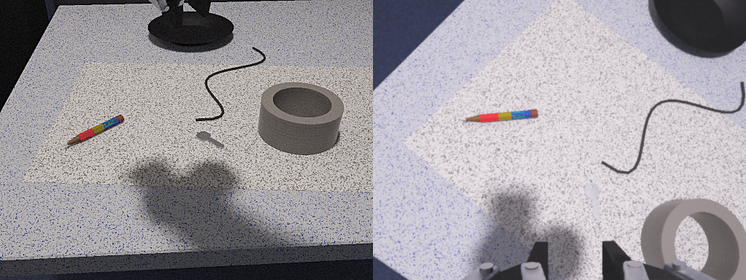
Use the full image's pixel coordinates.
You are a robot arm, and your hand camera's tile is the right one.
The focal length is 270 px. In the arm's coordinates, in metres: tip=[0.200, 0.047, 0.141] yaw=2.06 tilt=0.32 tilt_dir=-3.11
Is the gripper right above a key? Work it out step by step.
Key: pixel (593, 198)
Spot straight below the gripper: (536, 238)
Gap right in the image ≈ 0.071 m
Gap up in the image ≈ 0.046 m
Image right, in the arm's axes = (cos(yaw), sin(yaw)) = (cos(2.06), sin(2.06)) = (-0.470, 0.883)
Image up, in the arm's axes = (-sin(yaw), cos(yaw)) = (-0.883, -0.470)
Move = gap right × image right + gap up × image up = 0.071 × (-0.470, 0.883) + 0.046 × (-0.883, -0.470) = (-0.074, 0.041) m
Target = tip + move = (0.200, 0.047) + (-0.074, 0.041) = (0.126, 0.088) m
Distance to move = √((-0.074)² + 0.041²) = 0.085 m
Lined up (within 0.02 m)? 0.085 ≥ 0.02, so no
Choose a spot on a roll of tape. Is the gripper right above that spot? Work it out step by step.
Roll of tape: pixel (718, 233)
Spot straight below the gripper: (536, 238)
Gap right in the image ≈ 0.217 m
Gap up in the image ≈ 0.003 m
Image right, in the arm's axes = (cos(yaw), sin(yaw)) = (cos(2.06), sin(2.06)) = (-0.470, 0.883)
Image up, in the arm's axes = (-sin(yaw), cos(yaw)) = (-0.883, -0.470)
Move = gap right × image right + gap up × image up = 0.217 × (-0.470, 0.883) + 0.003 × (-0.883, -0.470) = (-0.105, 0.190) m
Target = tip + move = (0.200, 0.047) + (-0.105, 0.190) = (0.095, 0.237) m
Distance to move = √((-0.105)² + 0.190²) = 0.217 m
Lined up (within 0.02 m)? 0.217 ≥ 0.02, so no
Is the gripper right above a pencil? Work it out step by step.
Pencil: pixel (503, 116)
Spot straight below the gripper: (536, 238)
Gap right in the image ≈ -0.043 m
Gap up in the image ≈ 0.147 m
Image right, in the arm's axes = (cos(yaw), sin(yaw)) = (cos(2.06), sin(2.06)) = (-0.470, 0.883)
Image up, in the arm's axes = (-sin(yaw), cos(yaw)) = (-0.883, -0.470)
Move = gap right × image right + gap up × image up = -0.043 × (-0.470, 0.883) + 0.147 × (-0.883, -0.470) = (-0.110, -0.107) m
Target = tip + move = (0.200, 0.047) + (-0.110, -0.107) = (0.090, -0.060) m
Distance to move = √((-0.110)² + (-0.107)²) = 0.153 m
Lined up (within 0.02 m)? 0.153 ≥ 0.02, so no
